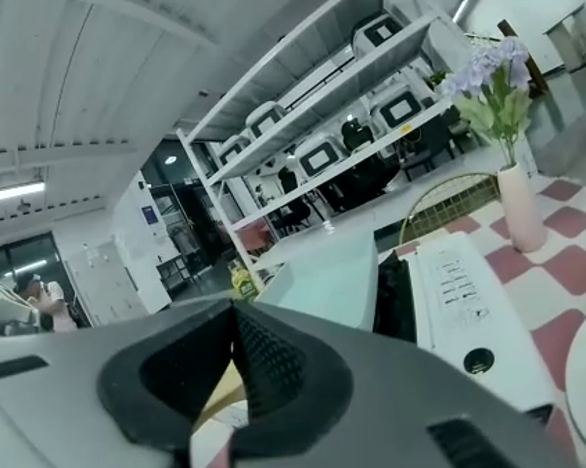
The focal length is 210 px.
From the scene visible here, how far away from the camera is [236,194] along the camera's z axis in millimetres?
6266

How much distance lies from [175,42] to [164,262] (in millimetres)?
4189

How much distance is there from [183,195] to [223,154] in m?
4.423

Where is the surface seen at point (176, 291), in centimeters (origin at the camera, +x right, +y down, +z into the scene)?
(-245.1, 133.9, 408.6)

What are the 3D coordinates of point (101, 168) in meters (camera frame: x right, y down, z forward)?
(-3.056, -0.997, 2.371)

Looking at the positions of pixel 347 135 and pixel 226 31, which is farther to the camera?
pixel 347 135

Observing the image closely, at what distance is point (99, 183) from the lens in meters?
2.691

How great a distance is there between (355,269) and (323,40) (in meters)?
1.649

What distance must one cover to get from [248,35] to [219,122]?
43.15 inches

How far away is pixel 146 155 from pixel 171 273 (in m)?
2.706

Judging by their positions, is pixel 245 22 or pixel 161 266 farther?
pixel 161 266

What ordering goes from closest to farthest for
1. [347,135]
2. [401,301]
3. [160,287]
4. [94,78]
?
[401,301] → [94,78] → [347,135] → [160,287]

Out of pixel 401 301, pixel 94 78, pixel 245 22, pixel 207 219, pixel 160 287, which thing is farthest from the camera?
pixel 207 219

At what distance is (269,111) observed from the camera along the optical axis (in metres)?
1.314

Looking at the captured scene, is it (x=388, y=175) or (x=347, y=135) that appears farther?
(x=347, y=135)

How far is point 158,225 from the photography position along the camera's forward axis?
4312 mm

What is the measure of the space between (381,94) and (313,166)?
617 mm

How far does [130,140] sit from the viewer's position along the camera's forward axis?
90.92 inches

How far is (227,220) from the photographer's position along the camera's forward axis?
1.578 meters

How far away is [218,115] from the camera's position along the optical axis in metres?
1.379

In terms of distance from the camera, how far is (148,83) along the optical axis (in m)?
1.591

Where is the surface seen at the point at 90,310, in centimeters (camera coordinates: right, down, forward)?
(-304.5, 138.9, 229.9)

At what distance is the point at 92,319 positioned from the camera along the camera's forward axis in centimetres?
231.4
